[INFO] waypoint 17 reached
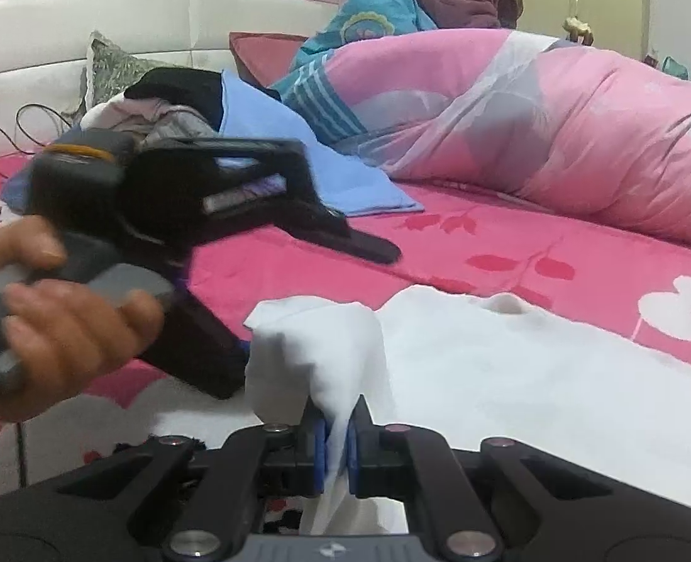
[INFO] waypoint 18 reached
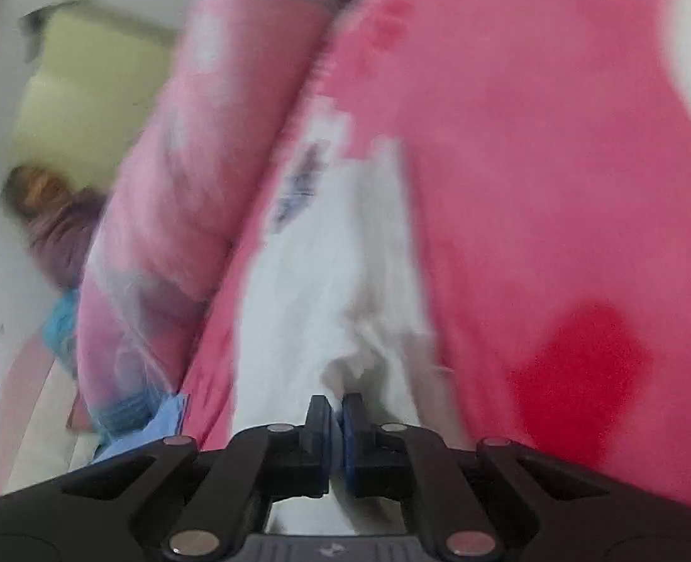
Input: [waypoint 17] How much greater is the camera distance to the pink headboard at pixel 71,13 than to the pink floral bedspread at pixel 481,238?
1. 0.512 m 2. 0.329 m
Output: 2
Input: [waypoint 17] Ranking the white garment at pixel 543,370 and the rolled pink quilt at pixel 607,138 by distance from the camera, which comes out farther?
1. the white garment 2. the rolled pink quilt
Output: 2
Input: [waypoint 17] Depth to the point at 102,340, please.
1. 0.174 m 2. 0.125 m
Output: 1
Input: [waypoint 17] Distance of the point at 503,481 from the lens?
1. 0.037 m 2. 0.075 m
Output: 2
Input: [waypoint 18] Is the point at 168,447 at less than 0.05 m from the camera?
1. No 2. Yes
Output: 1
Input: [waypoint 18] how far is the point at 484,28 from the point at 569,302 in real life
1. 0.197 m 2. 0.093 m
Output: 1
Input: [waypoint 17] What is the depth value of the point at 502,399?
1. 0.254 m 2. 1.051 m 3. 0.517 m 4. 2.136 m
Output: 1
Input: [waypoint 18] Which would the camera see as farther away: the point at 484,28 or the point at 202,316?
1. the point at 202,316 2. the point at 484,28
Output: 1
